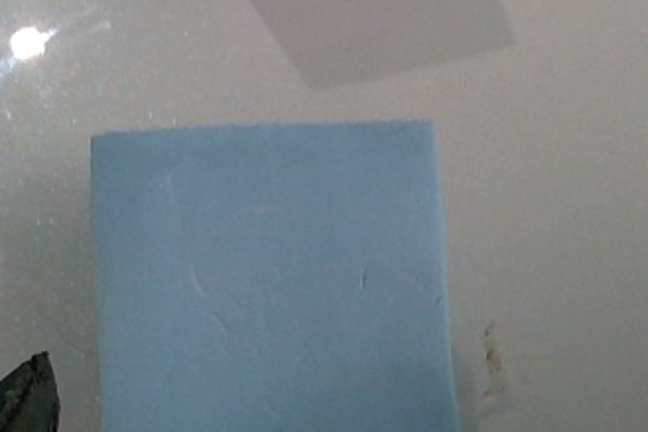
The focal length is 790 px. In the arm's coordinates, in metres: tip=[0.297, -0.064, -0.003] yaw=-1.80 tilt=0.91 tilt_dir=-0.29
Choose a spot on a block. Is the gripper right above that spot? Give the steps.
Block: pixel (274, 310)
Spot straight below the gripper: (330, 370)
Gap right in the picture: about -0.009 m
Gap up in the picture: about 0.009 m
Picture right, in the arm's axes = (cos(yaw), sin(yaw)) = (cos(-1.80), sin(-1.80)) = (-0.227, -0.974)
Picture up, in the arm's axes = (-sin(yaw), cos(yaw)) = (0.974, -0.227)
Move = gap right * picture right + gap up * picture up = -0.009 * (-0.227, -0.974) + 0.009 * (0.974, -0.227) = (0.011, 0.007) m
Target = tip + move = (0.297, -0.064) + (0.011, 0.007) = (0.308, -0.057) m
Length of the move = sqrt(0.011^2 + 0.007^2) = 0.013 m
Lined up (within 0.02 m)? 0.013 < 0.02, so yes
